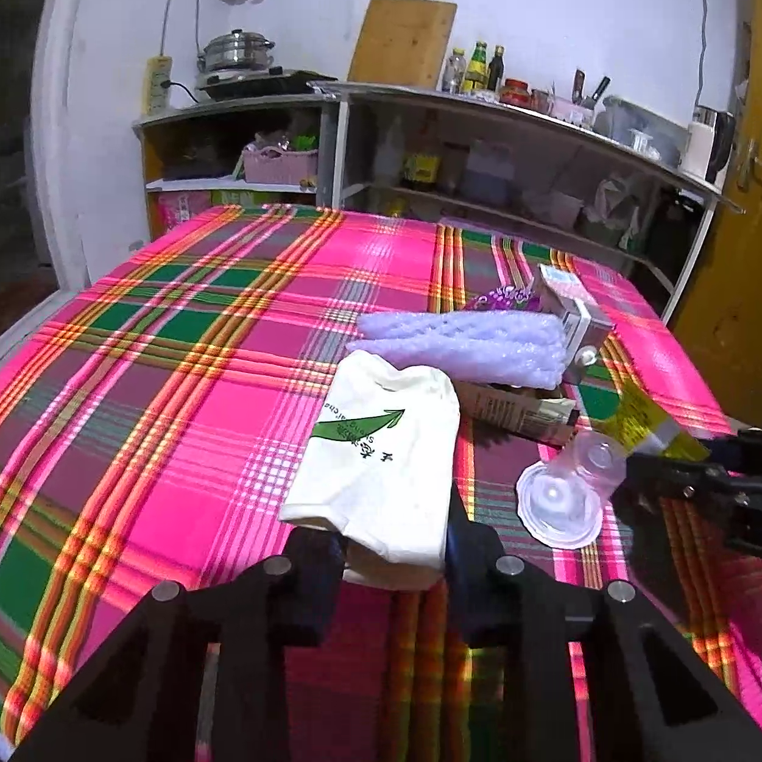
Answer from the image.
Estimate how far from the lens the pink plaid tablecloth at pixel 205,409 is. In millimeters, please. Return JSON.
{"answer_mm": 178}
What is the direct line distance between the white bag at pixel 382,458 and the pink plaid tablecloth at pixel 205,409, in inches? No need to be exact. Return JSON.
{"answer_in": 5}
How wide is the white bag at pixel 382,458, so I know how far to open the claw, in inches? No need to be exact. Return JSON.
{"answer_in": 2}
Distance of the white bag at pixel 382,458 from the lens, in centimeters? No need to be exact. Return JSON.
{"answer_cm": 11}
